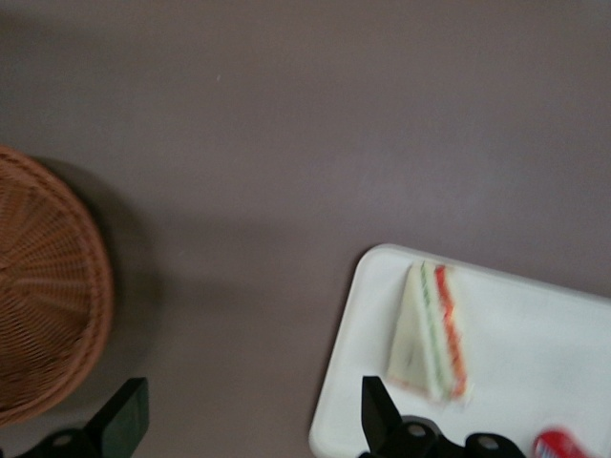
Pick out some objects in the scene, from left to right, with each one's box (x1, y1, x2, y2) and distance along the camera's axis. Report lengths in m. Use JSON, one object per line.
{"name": "brown wicker basket", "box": [0, 146, 113, 426], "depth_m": 0.402}
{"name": "white tray", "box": [309, 245, 611, 458], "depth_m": 0.440}

